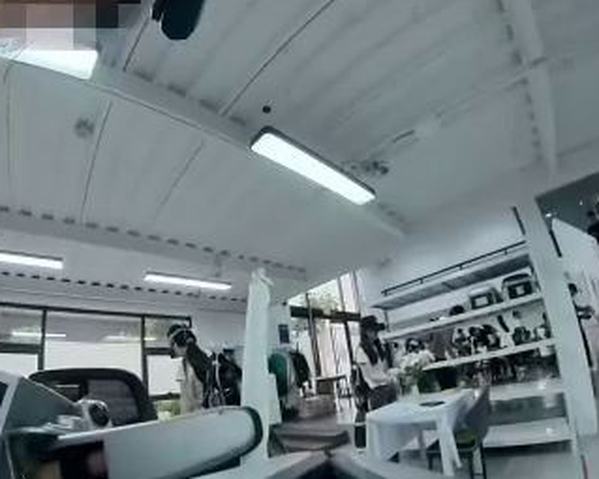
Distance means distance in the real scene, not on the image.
d(point <153, 357>, point <138, 130>) = 3.5 m.
closer: point <370, 62> or point <588, 278> = Point <370, 62>.
point <370, 62> distance from point <588, 278> = 3.8 m.
point <153, 357> distance to camera = 3.9 m.
line length point <425, 218> to point <577, 357> = 2.1 m.
